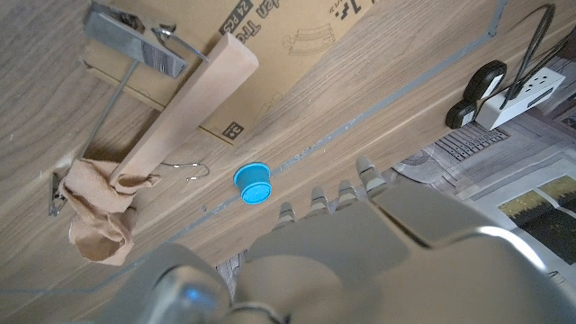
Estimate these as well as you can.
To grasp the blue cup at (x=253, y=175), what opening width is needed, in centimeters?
roughly 6.4 cm
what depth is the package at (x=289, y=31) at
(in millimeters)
177 mm.
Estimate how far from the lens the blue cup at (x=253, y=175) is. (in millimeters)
It's 374 mm away.
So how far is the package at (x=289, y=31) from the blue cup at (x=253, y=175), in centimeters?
It comes to 24.1 cm.
